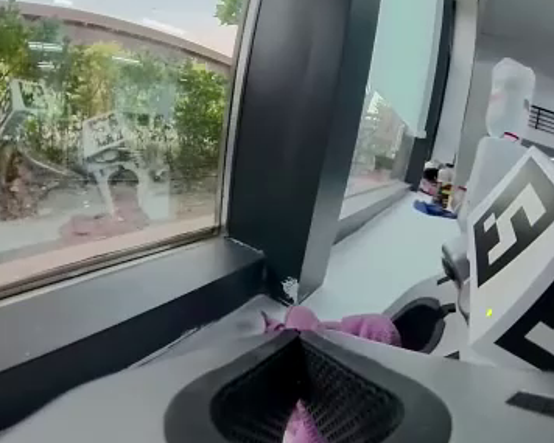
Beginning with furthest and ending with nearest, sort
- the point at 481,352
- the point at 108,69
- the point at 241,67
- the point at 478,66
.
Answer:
the point at 478,66 → the point at 241,67 → the point at 108,69 → the point at 481,352

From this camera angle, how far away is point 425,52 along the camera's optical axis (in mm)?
1067

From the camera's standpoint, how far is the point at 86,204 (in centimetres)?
17.7

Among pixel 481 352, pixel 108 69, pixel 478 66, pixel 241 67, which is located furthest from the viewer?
pixel 478 66

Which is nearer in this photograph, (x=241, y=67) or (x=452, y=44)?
(x=241, y=67)

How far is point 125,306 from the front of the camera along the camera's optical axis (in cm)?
15.2

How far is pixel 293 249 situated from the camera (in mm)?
236

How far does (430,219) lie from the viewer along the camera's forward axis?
781 mm

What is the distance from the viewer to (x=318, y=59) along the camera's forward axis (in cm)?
18.2

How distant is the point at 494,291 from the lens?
0.216 ft

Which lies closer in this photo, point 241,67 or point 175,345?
point 175,345

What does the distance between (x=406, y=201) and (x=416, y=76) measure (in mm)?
664

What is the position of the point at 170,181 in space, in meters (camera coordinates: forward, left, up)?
(0.237, 0.113, 0.042)

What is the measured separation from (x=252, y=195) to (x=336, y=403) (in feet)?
0.696

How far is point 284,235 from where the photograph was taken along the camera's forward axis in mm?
241

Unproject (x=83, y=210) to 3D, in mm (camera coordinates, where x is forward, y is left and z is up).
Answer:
(177, 171, 9)

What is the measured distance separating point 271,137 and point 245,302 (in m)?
0.178

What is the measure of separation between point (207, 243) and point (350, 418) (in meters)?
0.232

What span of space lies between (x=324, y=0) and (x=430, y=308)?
27.4cm

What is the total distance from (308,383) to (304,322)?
0.253 ft

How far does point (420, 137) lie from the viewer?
1401 millimetres

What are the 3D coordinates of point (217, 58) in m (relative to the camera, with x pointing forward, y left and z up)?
(0.225, 0.068, 0.179)

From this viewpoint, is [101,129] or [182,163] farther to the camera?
[182,163]
